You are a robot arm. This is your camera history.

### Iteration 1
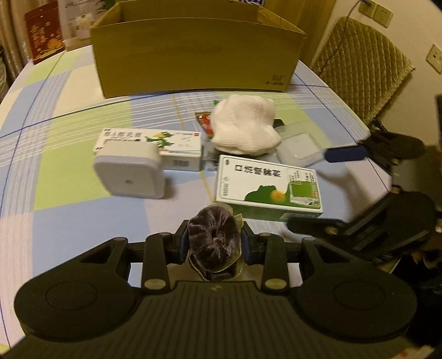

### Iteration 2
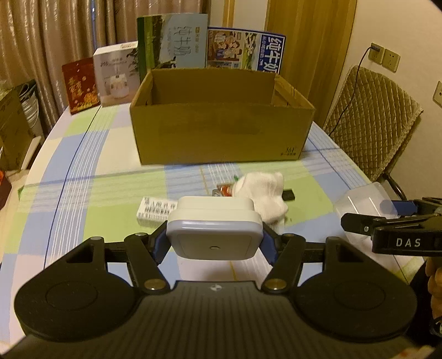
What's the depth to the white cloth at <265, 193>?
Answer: ~29.2 cm
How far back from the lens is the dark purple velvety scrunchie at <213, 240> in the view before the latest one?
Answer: ~12.5 cm
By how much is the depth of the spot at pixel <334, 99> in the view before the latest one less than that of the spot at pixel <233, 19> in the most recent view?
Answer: 44.2 cm
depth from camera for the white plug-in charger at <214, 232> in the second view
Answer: ~11.5 cm
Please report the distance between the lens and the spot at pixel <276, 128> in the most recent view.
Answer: ~36.4 cm
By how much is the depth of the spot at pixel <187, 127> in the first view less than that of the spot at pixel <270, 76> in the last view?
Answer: 21.1 cm
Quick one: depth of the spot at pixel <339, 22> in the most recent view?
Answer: ~64.0 cm
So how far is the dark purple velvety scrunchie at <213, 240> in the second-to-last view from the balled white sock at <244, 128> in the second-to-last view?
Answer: ~13.5 cm
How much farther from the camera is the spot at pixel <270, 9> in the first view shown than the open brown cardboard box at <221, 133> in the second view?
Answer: 25.1 cm
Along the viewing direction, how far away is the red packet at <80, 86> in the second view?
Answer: ~48.4 cm
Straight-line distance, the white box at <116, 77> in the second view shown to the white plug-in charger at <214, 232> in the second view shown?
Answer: ~59.0 cm
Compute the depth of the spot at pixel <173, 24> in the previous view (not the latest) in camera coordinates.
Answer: ~21.5 cm
